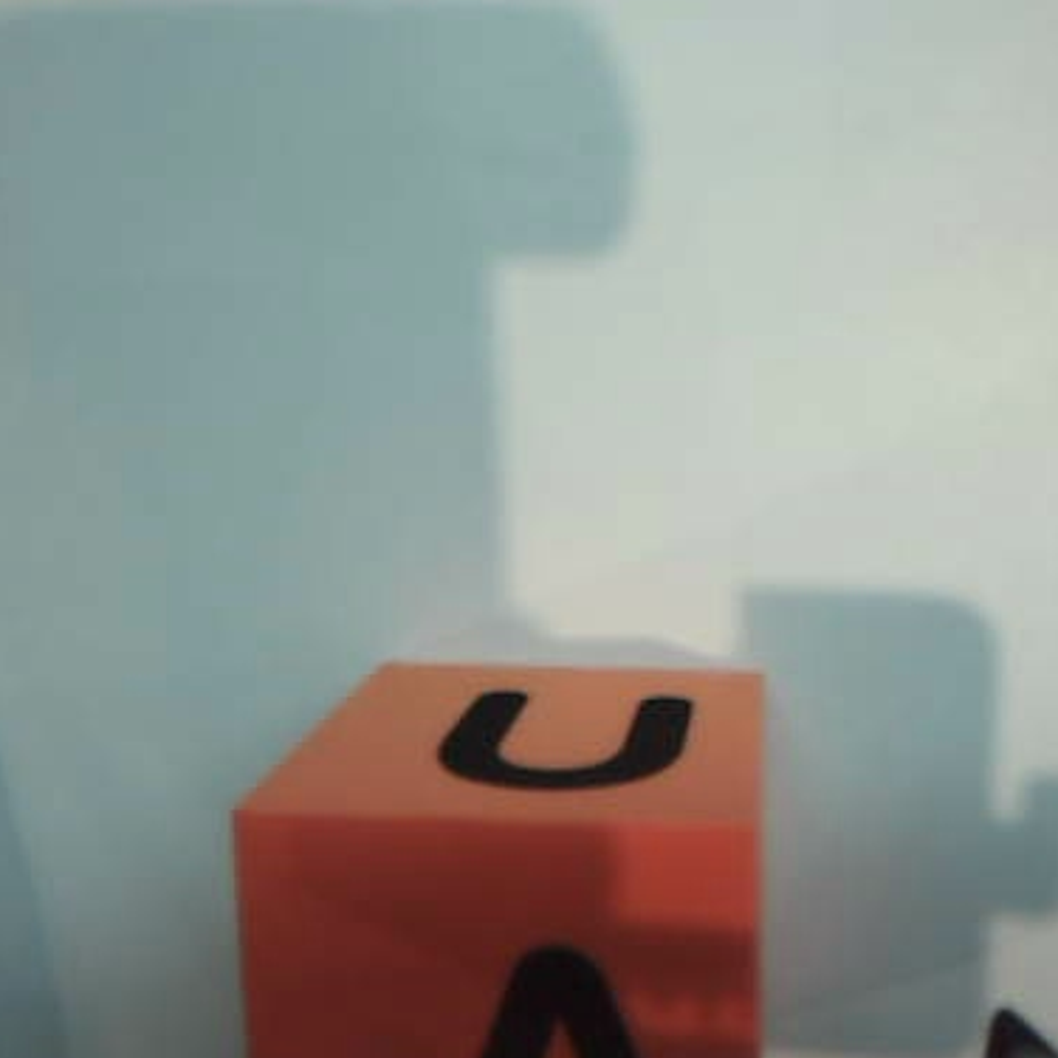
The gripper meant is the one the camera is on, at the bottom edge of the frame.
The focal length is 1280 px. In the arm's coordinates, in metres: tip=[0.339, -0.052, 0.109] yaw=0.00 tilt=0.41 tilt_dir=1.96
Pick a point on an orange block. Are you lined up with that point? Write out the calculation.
Orange block: pixel (503, 946)
Spot straight below the gripper: (548, 903)
Offset right in the image ≈ -0.004 m
Offset up in the image ≈ -0.004 m
Image right, in the arm's axes = (cos(yaw), sin(yaw)) = (cos(0.00), sin(0.00)) = (1.000, 0.000)
Image up, in the arm's axes = (-sin(yaw), cos(yaw)) = (0.000, 1.000)
Move = offset right × image right + offset up × image up = -0.004 × (1.000, 0.000) + (-0.004) × (0.000, 1.000) = (-0.004, -0.004) m
Goal = tip + move = (0.339, -0.052) + (-0.004, -0.004) = (0.335, -0.056) m
Distance to move = √((-0.004)² + (-0.004)²) = 0.006 m
Lined up (within 0.02 m)? 0.006 < 0.02, so yes
